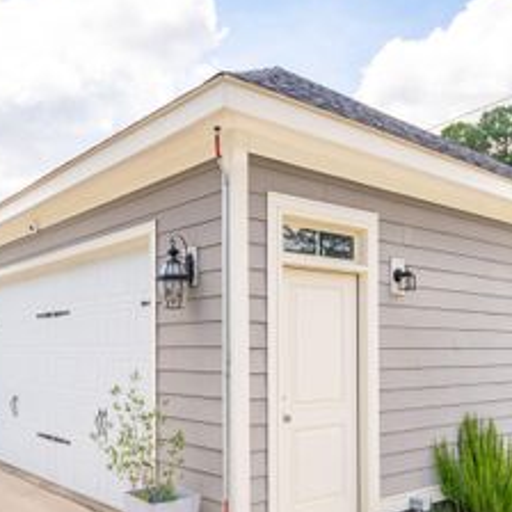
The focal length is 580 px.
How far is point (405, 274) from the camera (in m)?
4.27
